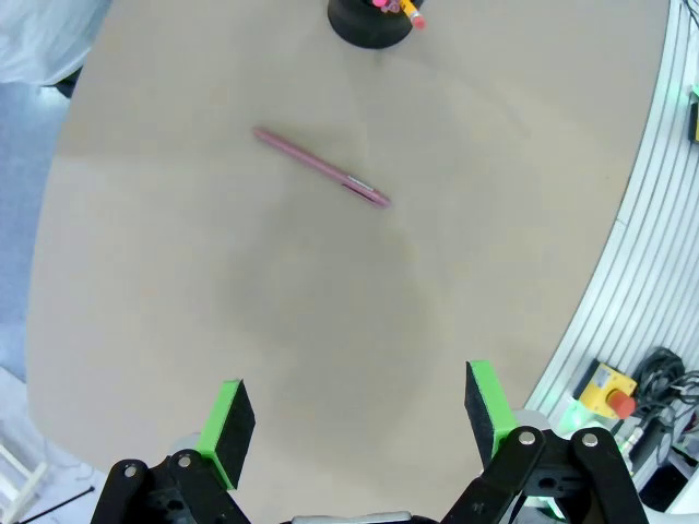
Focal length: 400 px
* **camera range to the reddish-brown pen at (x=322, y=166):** 35.0 centimetres
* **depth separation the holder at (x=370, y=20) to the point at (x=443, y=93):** 8.1 centimetres
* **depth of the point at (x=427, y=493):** 44.6 centimetres
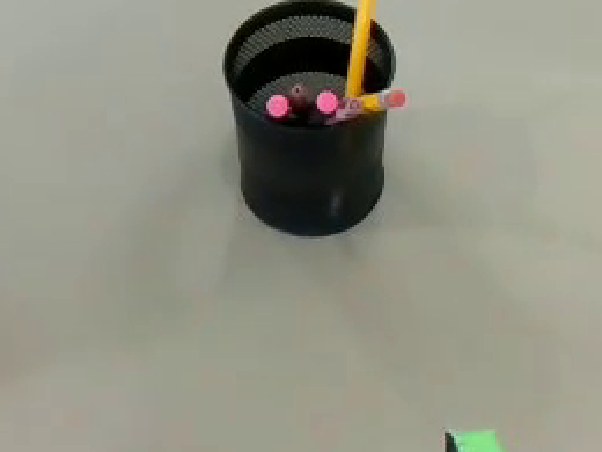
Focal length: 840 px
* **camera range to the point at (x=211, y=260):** 45.8 centimetres
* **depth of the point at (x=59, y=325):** 44.0 centimetres
